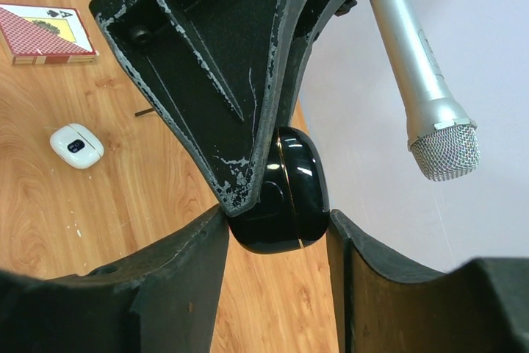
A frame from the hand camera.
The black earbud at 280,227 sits 20 mm from the gripper's fingertips.
